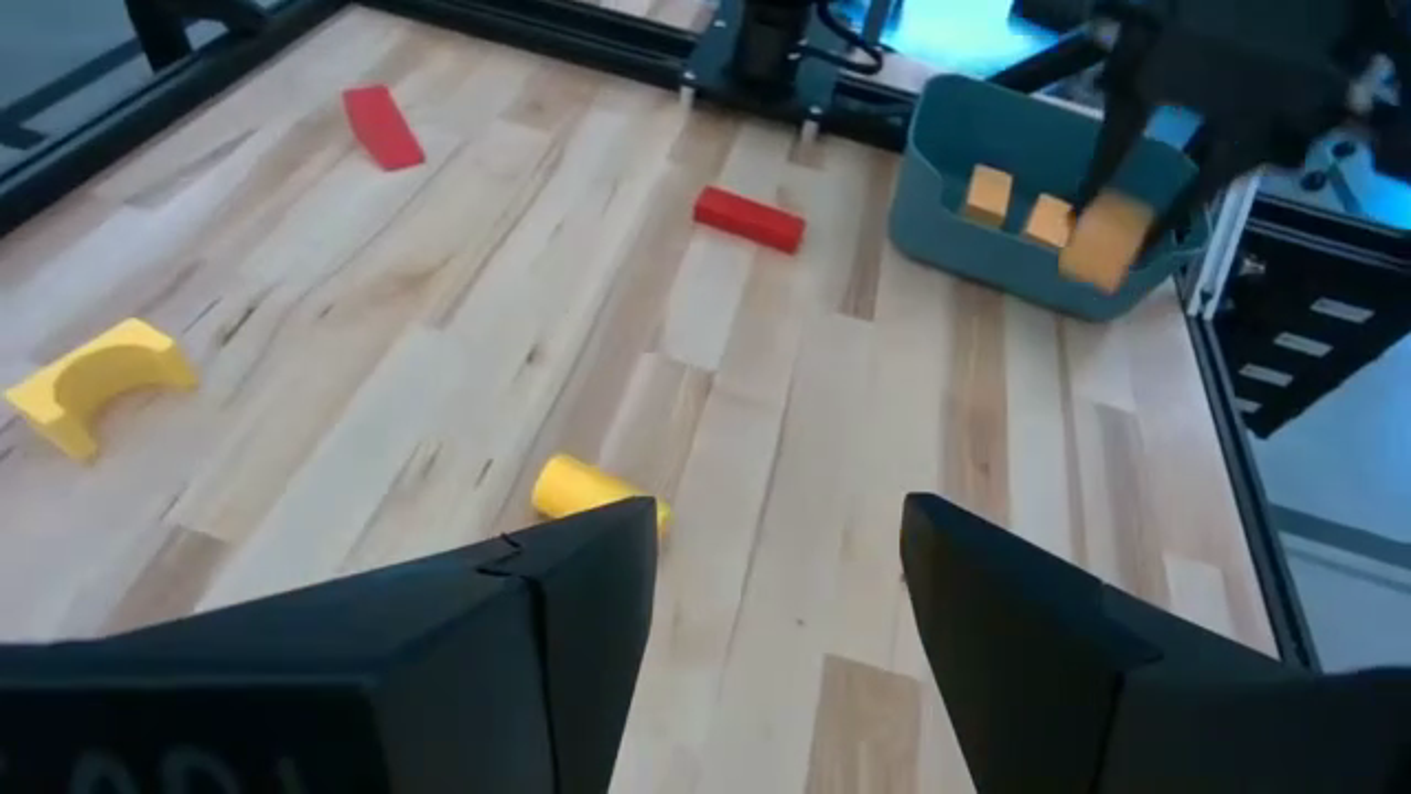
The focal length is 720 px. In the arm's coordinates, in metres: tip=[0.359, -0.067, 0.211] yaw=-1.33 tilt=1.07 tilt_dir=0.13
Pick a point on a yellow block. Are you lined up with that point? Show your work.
Yellow block: pixel (128, 360)
Spot straight below the gripper: below the picture
Offset right in the picture ≈ -0.259 m
Offset up in the picture ≈ 0.180 m
Picture right, in the arm's axes = (cos(yaw), sin(yaw)) = (cos(-1.33), sin(-1.33)) = (0.238, -0.971)
Picture up, in the arm's axes = (-sin(yaw), cos(yaw)) = (0.971, 0.238)
Move = offset right · picture right + offset up · picture up = -0.259 · (0.238, -0.971) + 0.180 · (0.971, 0.238) = (0.113, 0.294) m
Target = tip + move = (0.359, -0.067) + (0.113, 0.294) = (0.472, 0.227) m
Length of the move = √(0.113² + 0.294²) = 0.315 m
Lined up (within 0.02 m)? 0.315 ≥ 0.02, so no
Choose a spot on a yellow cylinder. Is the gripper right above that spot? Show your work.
Yellow cylinder: pixel (576, 488)
Spot straight below the gripper: below the picture
Offset right in the picture ≈ -0.038 m
Offset up in the picture ≈ 0.130 m
Picture right, in the arm's axes = (cos(yaw), sin(yaw)) = (cos(-1.33), sin(-1.33)) = (0.238, -0.971)
Picture up, in the arm's axes = (-sin(yaw), cos(yaw)) = (0.971, 0.238)
Move = offset right · picture right + offset up · picture up = -0.038 · (0.238, -0.971) + 0.130 · (0.971, 0.238) = (0.117, 0.068) m
Target = tip + move = (0.359, -0.067) + (0.117, 0.068) = (0.476, 0.001) m
Length of the move = √(0.117² + 0.068²) = 0.135 m
Lined up (within 0.02 m)? 0.135 ≥ 0.02, so no
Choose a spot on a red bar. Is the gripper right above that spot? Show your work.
Red bar: pixel (728, 210)
Spot straight below the gripper: below the picture
Offset right in the picture ≈ 0.038 m
Offset up in the picture ≈ 0.377 m
Picture right, in the arm's axes = (cos(yaw), sin(yaw)) = (cos(-1.33), sin(-1.33)) = (0.238, -0.971)
Picture up, in the arm's axes = (-sin(yaw), cos(yaw)) = (0.971, 0.238)
Move = offset right · picture right + offset up · picture up = 0.038 · (0.238, -0.971) + 0.377 · (0.971, 0.238) = (0.375, 0.053) m
Target = tip + move = (0.359, -0.067) + (0.375, 0.053) = (0.734, -0.014) m
Length of the move = √(0.375² + 0.053²) = 0.379 m
Lined up (within 0.02 m)? 0.379 ≥ 0.02, so no
